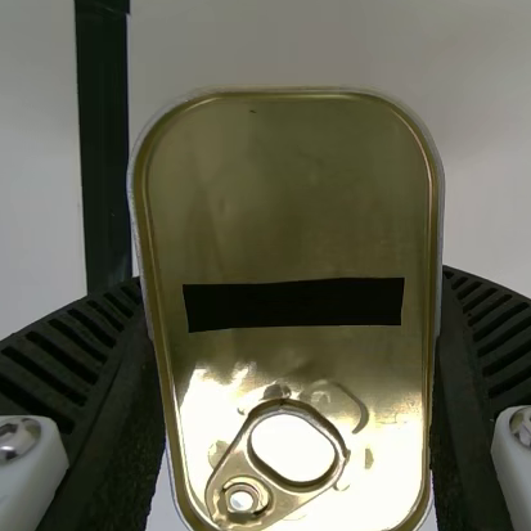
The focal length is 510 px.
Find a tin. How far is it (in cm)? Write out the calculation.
Location: (289, 210)
Endpoints: (148, 322), (439, 322)
Apparent size = 439 - 148 = 291 px
Real size: about 5.3 cm
Depth = focal length * real size / apparent size = 510 * 5.3 / 291 = 9.3 cm
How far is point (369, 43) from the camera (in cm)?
18.5
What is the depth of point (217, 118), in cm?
8.6
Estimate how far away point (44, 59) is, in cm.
18.2
